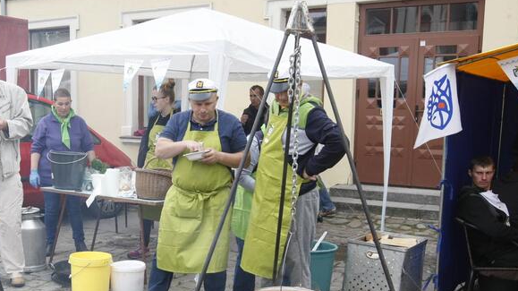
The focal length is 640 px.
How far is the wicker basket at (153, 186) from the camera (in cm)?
586.3
